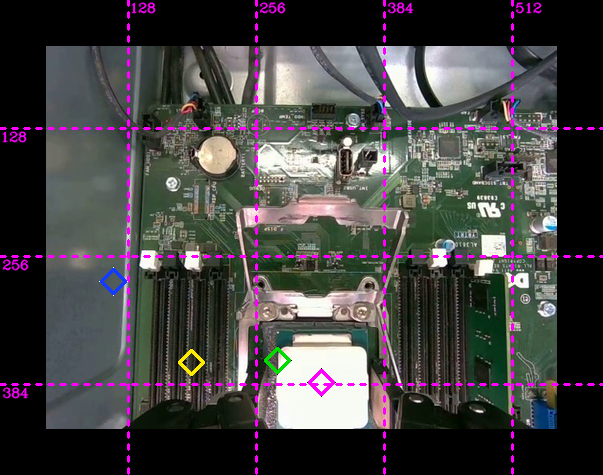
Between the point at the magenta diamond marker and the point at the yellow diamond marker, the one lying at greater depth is the point at the yellow diamond marker.
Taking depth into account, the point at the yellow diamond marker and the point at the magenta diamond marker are 7 centimetres apart.
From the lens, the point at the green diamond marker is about 15 centimetres away.
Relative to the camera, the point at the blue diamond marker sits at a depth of 14 centimetres.
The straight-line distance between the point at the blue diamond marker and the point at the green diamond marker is 9 centimetres.
